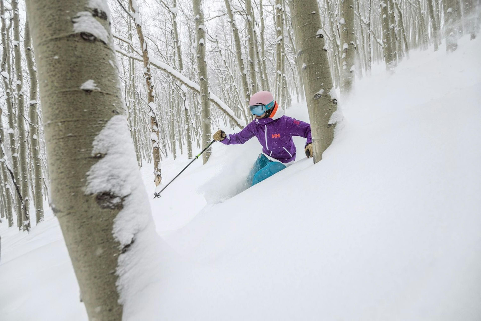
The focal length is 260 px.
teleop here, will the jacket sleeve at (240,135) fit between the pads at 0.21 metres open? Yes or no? Yes
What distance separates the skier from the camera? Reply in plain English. The depth of the skier is 2.79 metres.
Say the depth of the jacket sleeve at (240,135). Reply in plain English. The distance from the camera to the jacket sleeve at (240,135) is 3.04 metres.
